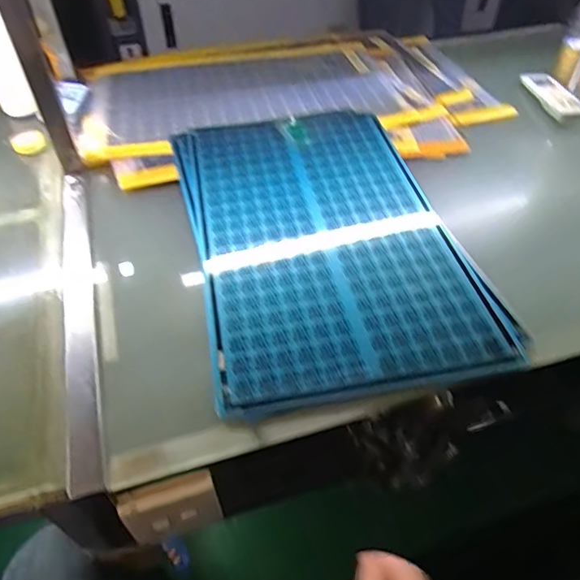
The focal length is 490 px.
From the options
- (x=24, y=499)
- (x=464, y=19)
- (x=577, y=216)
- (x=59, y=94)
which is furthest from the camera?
(x=464, y=19)

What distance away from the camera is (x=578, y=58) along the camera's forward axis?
2.739 feet

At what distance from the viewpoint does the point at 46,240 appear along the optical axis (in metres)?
0.619

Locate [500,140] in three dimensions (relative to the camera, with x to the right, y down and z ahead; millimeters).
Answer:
(372, -263, 873)

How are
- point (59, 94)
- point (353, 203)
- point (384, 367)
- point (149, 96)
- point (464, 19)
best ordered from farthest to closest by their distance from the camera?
point (464, 19), point (149, 96), point (59, 94), point (353, 203), point (384, 367)

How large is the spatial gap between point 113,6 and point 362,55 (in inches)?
25.28

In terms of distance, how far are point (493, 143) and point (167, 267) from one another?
0.619 metres

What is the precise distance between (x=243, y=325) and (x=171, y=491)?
0.173 meters

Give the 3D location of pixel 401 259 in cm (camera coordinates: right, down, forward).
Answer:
(13.3, -3.6, 58.4)

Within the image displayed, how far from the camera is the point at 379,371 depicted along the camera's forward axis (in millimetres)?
475

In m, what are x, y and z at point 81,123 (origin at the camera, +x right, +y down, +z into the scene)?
(-0.316, -0.252, 0.753)

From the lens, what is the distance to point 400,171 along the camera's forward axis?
71.0cm

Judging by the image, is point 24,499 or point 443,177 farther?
point 443,177

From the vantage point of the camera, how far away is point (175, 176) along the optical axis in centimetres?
67.2

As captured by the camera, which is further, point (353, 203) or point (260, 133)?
point (260, 133)

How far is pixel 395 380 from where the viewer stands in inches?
18.49

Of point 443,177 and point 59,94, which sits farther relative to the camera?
point 443,177

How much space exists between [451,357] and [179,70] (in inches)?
28.01

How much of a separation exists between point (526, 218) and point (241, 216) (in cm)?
62.6

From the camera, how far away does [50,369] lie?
1.580 ft

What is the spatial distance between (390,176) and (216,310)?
1.071 feet

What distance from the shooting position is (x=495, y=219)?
0.974 m

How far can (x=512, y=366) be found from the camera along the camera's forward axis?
1.585ft
